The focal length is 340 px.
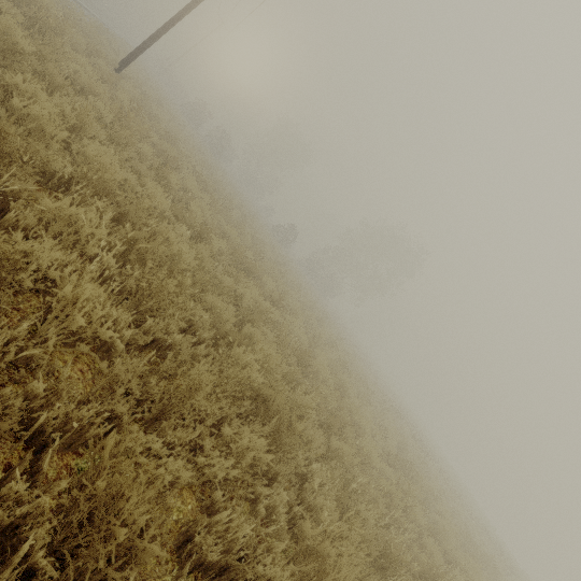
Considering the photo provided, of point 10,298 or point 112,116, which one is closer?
point 10,298

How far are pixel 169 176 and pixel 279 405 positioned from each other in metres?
6.30

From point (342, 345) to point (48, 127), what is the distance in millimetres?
18113

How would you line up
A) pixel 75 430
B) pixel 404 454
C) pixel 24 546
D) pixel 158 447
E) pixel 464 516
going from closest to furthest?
pixel 24 546 < pixel 75 430 < pixel 158 447 < pixel 404 454 < pixel 464 516

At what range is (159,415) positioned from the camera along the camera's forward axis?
9.80 ft

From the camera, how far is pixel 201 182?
12498 millimetres

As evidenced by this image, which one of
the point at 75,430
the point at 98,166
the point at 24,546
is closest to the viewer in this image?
the point at 24,546

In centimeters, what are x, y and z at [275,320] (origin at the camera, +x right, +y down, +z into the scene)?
(-39, 75, 899)

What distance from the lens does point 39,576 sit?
5.15ft

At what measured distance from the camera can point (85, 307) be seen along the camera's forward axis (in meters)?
2.49

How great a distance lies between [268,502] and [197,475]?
3.55ft

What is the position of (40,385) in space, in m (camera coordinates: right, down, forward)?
(-1.56, 0.59, 2.11)

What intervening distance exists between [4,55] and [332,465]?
26.0 ft

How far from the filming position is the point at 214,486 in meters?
3.04

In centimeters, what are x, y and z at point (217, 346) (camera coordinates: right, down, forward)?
(-100, 76, 471)

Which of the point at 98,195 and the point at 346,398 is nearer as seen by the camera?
the point at 98,195

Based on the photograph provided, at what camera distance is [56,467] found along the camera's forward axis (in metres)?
2.13

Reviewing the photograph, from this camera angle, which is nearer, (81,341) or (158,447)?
(158,447)

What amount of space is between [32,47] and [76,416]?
20.3ft

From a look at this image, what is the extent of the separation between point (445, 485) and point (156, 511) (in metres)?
20.8

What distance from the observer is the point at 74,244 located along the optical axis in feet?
11.1

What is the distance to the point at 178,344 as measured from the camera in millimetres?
3782
